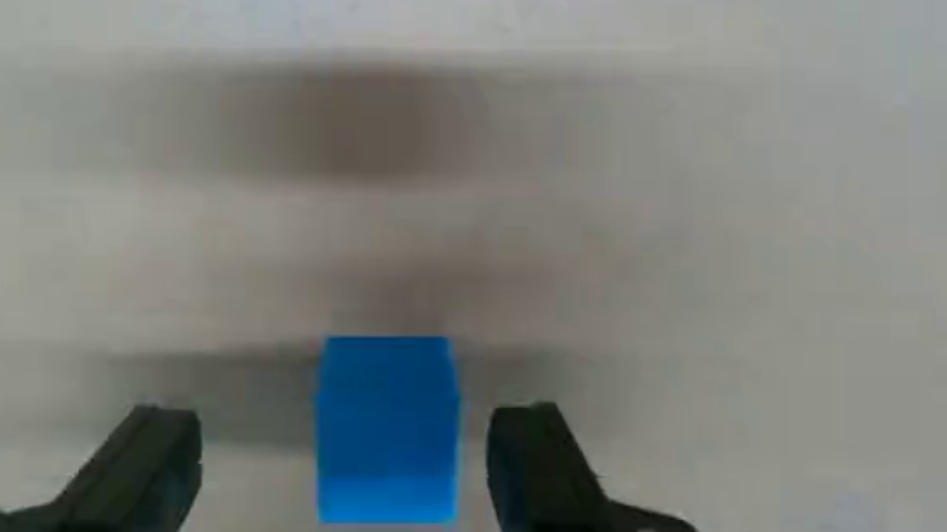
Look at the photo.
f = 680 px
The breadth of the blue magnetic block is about 0.035 m.
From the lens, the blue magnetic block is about 0.163 m away.
